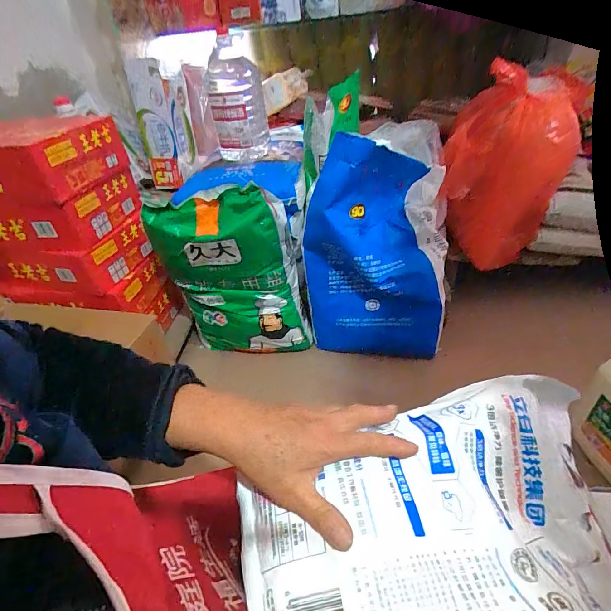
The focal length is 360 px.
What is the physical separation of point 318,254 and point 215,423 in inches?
27.05

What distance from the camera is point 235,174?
1.009 meters

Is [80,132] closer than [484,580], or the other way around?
[484,580]

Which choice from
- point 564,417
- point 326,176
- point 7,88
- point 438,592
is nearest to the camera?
point 438,592

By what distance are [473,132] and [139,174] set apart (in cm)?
117.0

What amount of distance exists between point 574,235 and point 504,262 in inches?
8.05

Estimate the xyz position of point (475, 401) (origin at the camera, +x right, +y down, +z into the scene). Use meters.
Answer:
(0.180, 0.102, 0.376)

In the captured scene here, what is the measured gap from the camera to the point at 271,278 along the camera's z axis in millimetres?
936

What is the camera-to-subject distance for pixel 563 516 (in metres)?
0.346

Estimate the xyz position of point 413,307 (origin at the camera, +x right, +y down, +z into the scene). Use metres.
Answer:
(0.286, 0.005, 0.939)

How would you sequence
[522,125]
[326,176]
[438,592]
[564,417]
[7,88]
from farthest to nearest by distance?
[7,88]
[522,125]
[326,176]
[564,417]
[438,592]

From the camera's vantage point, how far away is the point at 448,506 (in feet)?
0.991

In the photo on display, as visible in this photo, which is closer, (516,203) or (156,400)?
(156,400)

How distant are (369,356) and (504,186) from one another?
2.012 feet

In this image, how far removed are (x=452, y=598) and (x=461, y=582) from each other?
0.016 m

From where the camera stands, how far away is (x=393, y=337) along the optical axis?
3.332 feet

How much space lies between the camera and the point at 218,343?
109.2cm

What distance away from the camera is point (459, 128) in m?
0.971

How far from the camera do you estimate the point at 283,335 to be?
40.37 inches

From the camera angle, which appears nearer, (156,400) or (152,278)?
(156,400)

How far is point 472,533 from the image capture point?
0.292 metres

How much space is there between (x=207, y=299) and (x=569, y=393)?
0.818 meters

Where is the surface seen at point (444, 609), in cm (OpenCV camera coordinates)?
(9.5, 20.7, 24.1)
